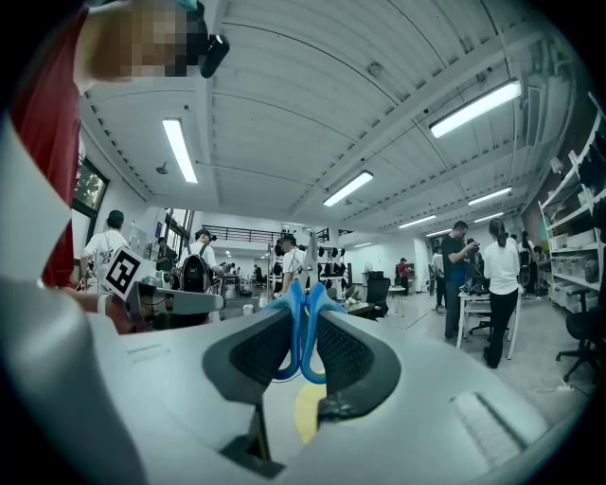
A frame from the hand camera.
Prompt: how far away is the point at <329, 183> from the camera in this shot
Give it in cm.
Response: 236.0 centimeters

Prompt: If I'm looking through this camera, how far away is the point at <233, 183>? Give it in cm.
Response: 250.2 centimeters

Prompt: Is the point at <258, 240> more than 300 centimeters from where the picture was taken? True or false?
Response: true

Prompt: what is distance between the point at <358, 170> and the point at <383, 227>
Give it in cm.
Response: 309.5 centimeters

